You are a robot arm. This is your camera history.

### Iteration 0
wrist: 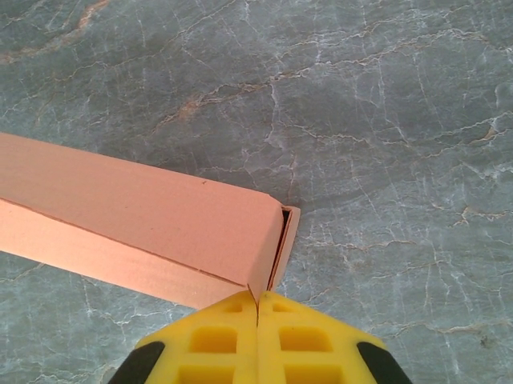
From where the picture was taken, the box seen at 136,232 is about 3.7 inches away.
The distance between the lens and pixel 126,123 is 9.1 inches.
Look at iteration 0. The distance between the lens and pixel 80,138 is 9.3 inches.

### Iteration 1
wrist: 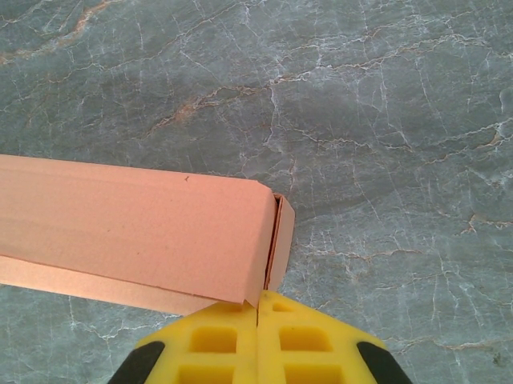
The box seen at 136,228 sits 3.6 inches from the camera.
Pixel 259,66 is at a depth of 8.3 inches.
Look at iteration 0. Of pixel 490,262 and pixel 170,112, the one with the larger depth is pixel 170,112.
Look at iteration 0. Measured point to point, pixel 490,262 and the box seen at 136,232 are 7.9 inches apart.
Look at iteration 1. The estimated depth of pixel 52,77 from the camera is 9.3 inches.
